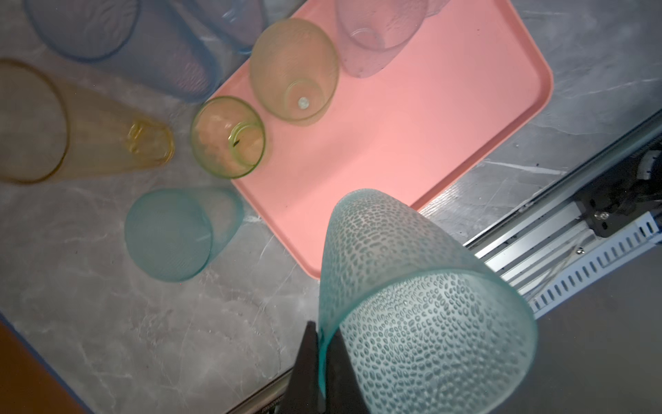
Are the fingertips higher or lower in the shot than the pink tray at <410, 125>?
Lower.
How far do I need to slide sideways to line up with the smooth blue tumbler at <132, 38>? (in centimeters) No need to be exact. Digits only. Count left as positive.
+13
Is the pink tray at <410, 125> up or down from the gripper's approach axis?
up
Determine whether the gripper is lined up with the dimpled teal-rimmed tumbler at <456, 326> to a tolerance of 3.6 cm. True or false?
False.
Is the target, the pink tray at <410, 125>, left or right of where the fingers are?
right
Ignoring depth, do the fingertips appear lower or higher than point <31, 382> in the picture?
Higher.
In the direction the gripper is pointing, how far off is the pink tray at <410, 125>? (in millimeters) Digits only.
245
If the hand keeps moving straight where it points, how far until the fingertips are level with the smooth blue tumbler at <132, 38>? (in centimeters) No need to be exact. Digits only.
13
